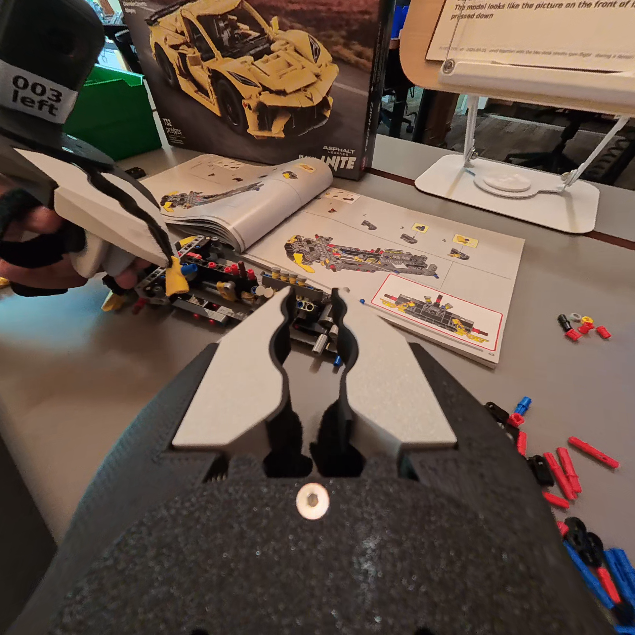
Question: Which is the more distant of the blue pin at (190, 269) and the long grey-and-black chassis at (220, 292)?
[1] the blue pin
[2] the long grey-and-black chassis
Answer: 2

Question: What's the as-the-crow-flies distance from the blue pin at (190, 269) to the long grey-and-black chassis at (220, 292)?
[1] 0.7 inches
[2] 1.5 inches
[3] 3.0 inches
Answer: 3

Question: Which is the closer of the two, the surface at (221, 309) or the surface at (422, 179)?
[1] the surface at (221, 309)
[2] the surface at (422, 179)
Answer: 1

